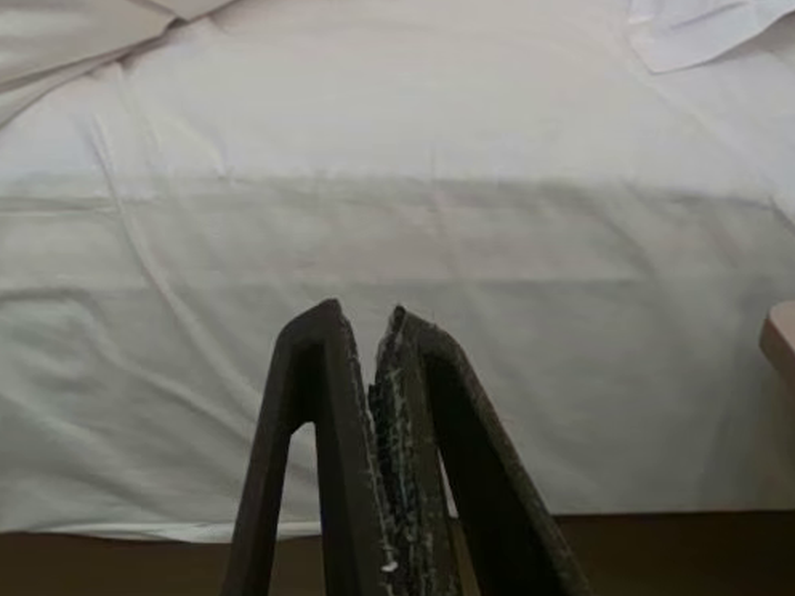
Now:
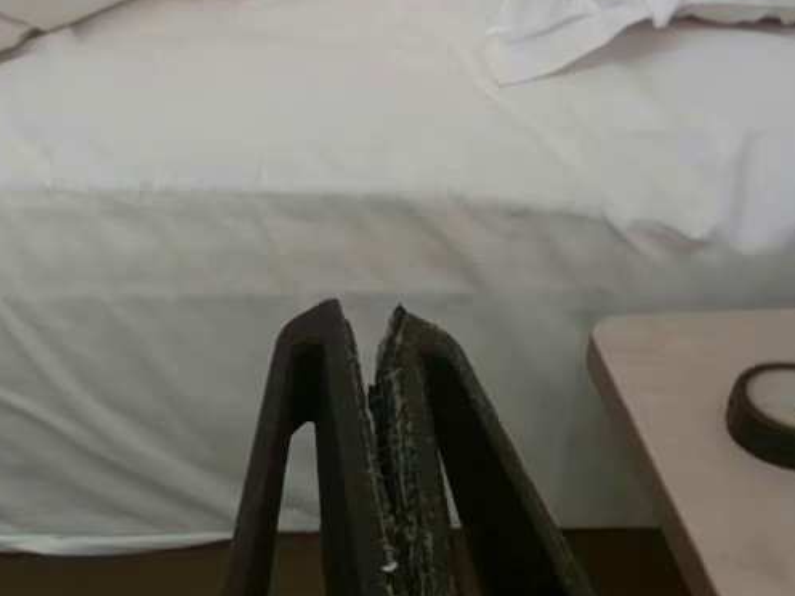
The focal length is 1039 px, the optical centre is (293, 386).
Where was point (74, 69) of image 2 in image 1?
[225, 59]
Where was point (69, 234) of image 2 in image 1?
[241, 222]
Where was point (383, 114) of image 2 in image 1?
[546, 102]
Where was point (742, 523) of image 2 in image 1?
out of view
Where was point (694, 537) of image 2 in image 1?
out of view
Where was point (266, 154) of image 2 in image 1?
[436, 142]
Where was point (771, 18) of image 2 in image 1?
out of view
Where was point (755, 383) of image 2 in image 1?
out of view
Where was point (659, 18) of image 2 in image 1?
out of view
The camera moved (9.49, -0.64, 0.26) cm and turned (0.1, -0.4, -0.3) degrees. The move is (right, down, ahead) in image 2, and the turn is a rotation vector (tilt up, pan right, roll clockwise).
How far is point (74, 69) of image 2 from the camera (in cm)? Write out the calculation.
In image 1: (225, 59)
Lens distortion: small
Corrected for the turn = (225, 59) rotated by (-0.1, 0.4, 0.3) degrees = (234, 61)
Shift in x = 234 − 74 = 160 px
Pixels from centre = 234 − 293 = -59 px
Depth = (focal length × move right − pixels from centre × move ahead) / shift = (1039 × 9.49 − (-59) × 0.26) / 160 = (9860.11 − (-15.34)) / 160 = 9875.45 / 160 = 61.7 cm
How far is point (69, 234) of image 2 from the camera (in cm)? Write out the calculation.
In image 1: (241, 222)
Lens distortion: small
Corrected for the turn = (241, 222) rotated by (-0.1, 0.4, 0.3) degrees = (249, 224)
Shift in x = 249 − 69 = 180 px
Pixels from centre = 249 − 293 = -44 px
Depth = (focal length × move right − pixels from centre × move ahead) / shift = (1039 × 9.49 − (-44) × 0.26) / 180 = (9860.11 − (-11.44)) / 180 = 9871.55 / 180 = 54.8 cm
